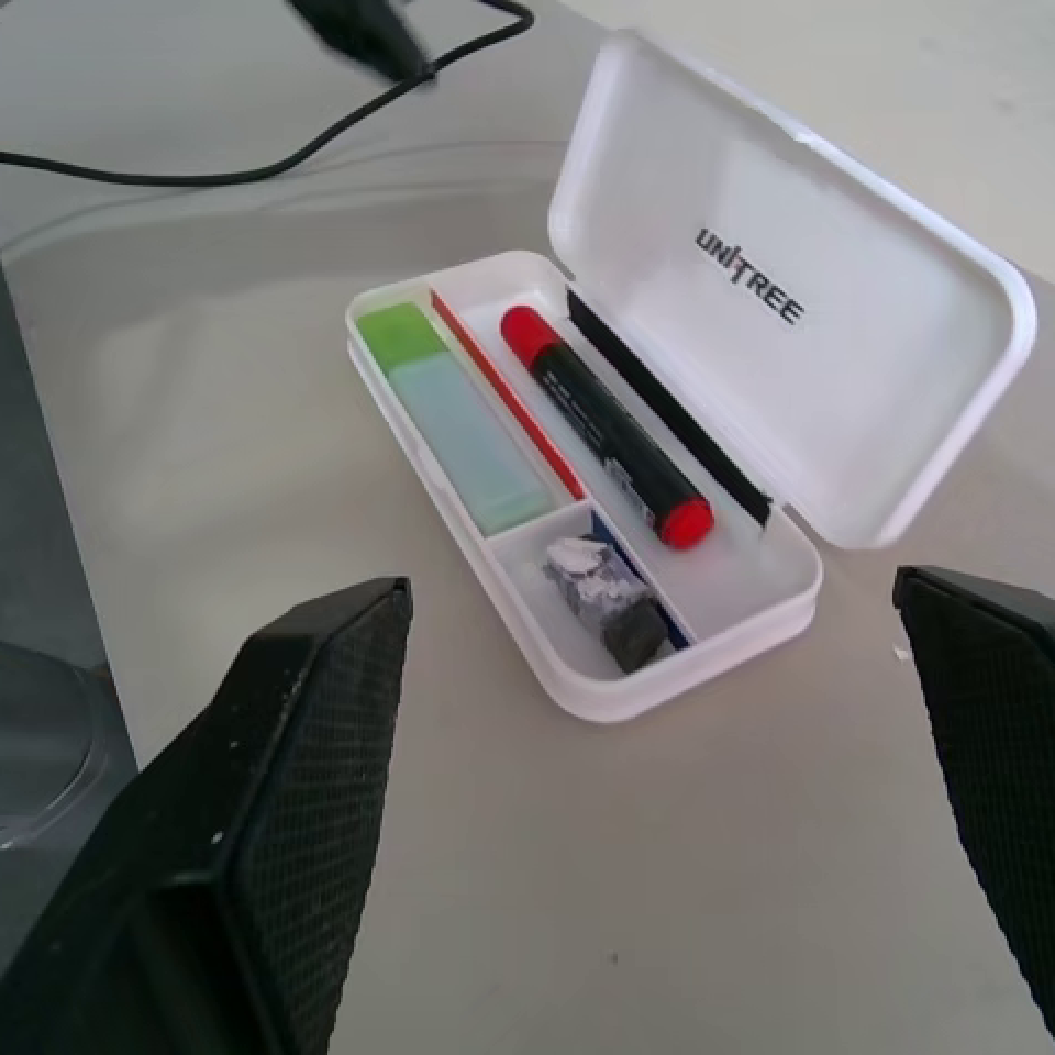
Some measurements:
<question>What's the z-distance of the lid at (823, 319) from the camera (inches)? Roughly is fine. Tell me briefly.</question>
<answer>In this image, the depth of the lid at (823, 319) is roughly 10in.</answer>
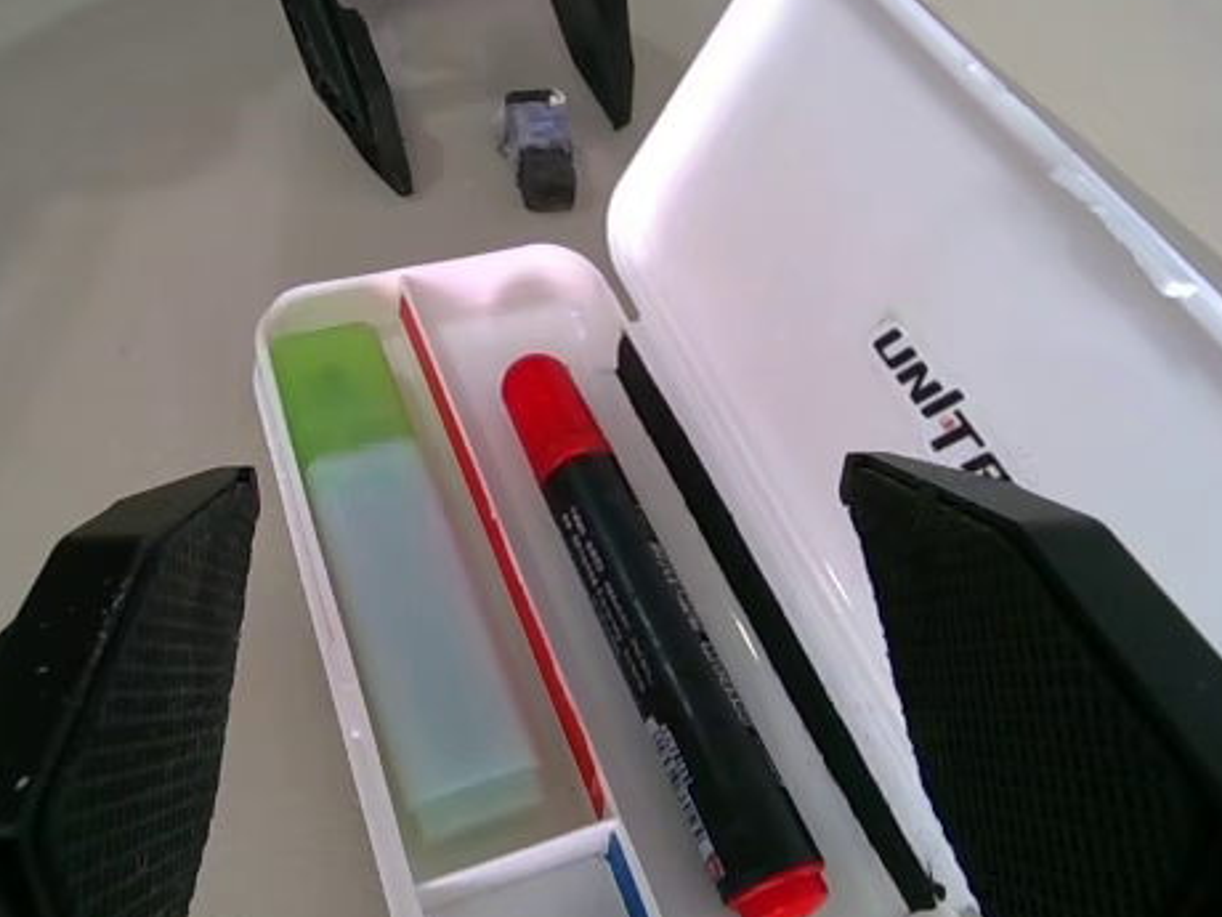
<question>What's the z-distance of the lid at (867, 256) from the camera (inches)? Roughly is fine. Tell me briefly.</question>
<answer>In this image, the depth of the lid at (867, 256) is roughly 8in.</answer>
